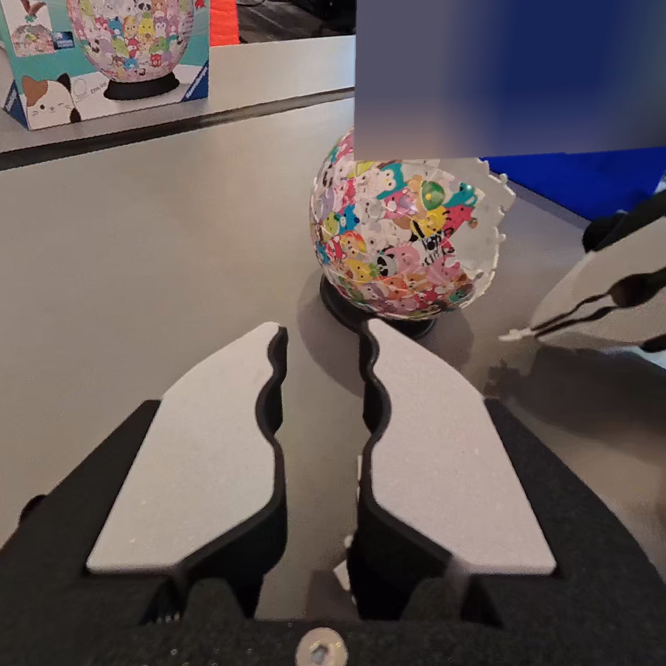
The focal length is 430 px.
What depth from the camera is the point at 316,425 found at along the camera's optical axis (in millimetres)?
241

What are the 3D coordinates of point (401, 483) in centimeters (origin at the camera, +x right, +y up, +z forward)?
(1.2, -2.6, 7.3)

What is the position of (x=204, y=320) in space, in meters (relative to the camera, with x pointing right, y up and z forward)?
(-0.082, 0.007, 0.275)

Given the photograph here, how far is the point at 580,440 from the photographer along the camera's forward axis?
0.907 feet

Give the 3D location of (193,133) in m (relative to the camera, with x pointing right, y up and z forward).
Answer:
(-0.135, 0.192, 0.431)

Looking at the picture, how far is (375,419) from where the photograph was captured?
0.10 m

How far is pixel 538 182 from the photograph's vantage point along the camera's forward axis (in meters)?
0.51

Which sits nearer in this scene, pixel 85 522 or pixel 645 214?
pixel 85 522

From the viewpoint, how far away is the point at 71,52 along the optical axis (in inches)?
14.28

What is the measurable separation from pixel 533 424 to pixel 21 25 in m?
0.46

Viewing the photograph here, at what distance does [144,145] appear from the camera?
15.58 inches

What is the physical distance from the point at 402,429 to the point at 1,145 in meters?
0.42

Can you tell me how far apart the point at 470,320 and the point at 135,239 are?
0.838ft

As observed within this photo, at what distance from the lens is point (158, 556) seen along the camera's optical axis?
0.200 feet

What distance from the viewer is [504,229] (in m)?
0.44

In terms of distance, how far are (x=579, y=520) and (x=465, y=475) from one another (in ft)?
0.06

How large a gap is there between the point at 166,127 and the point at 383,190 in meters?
0.30

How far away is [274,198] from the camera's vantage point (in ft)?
1.27

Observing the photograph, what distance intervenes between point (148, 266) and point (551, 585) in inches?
11.66
